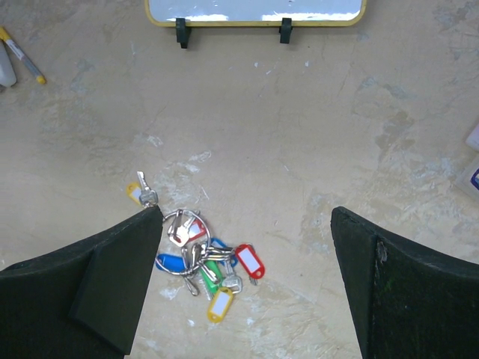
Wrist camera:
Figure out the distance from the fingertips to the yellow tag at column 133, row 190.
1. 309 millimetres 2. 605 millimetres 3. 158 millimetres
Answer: 1
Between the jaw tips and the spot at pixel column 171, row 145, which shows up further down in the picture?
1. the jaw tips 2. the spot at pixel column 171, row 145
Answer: 1
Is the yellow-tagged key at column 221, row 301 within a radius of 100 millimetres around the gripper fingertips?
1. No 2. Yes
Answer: 1
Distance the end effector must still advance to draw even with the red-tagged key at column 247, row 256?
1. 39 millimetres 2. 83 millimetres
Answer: 2
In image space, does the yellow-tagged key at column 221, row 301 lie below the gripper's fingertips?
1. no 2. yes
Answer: 2
